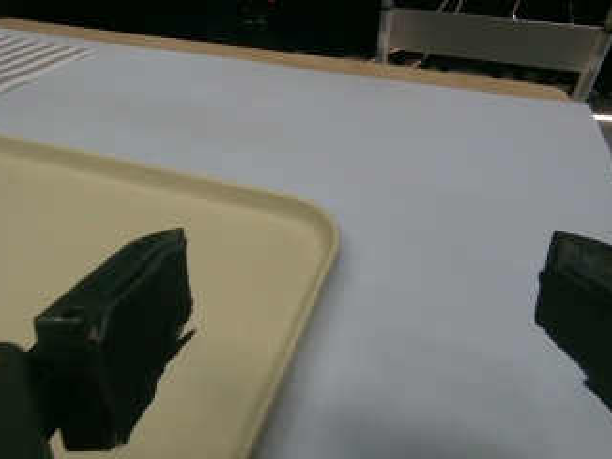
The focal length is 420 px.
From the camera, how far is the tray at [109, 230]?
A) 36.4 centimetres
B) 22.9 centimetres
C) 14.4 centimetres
B)
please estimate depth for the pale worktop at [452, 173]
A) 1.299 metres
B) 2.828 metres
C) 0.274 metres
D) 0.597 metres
C)
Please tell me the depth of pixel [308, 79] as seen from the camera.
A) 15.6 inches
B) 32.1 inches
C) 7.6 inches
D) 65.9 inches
A)
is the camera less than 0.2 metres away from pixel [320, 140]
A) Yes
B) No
B)
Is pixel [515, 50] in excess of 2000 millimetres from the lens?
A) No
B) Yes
A)
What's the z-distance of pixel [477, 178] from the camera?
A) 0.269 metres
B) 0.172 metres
A)
